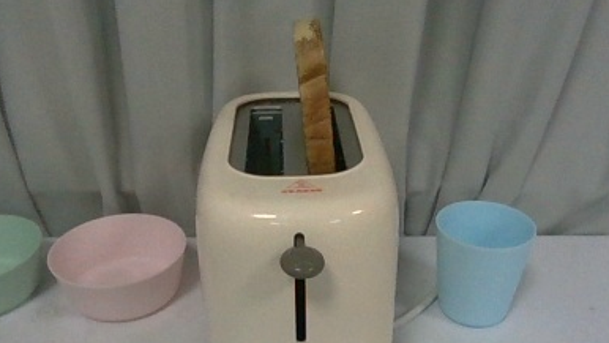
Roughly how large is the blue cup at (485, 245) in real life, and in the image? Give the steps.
Actual span ≈ 10.3 cm
Opposite edges: (485, 201), (485, 326)
Span in pixels = 326 - 201 = 125 px
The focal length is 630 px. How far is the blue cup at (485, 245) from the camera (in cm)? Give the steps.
Distance = focal length · actual span / span in pixels = 630 · 10.3 / 125 = 51.9 cm
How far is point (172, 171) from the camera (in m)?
0.57
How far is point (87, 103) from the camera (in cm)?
53.0
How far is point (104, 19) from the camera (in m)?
0.51
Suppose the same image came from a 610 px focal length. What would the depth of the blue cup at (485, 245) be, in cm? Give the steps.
Distance = focal length · actual span / span in pixels = 610 · 10.3 / 125 = 50.3 cm
